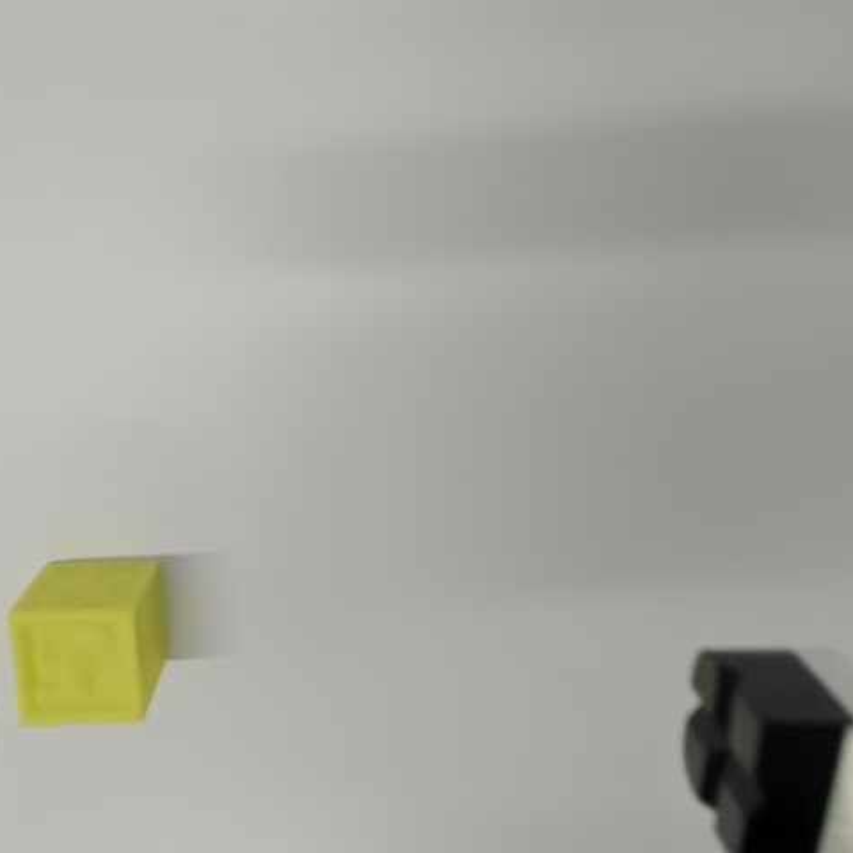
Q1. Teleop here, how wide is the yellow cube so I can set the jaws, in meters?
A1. ~0.072 m

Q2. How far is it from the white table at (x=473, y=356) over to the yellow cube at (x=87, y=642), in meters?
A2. ~0.213 m

